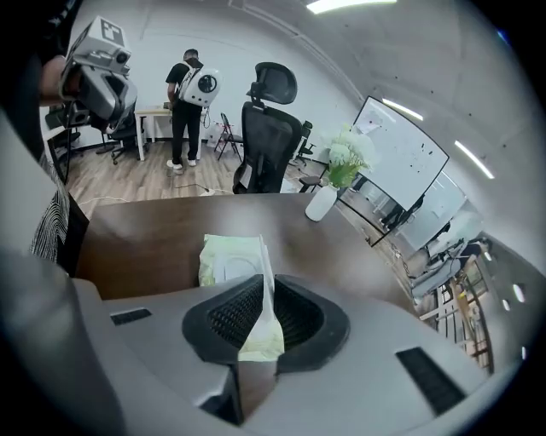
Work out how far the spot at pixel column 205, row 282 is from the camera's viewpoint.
14.4 cm
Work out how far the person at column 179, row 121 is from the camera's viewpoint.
111.9 cm
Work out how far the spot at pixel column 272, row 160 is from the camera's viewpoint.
75.0 cm
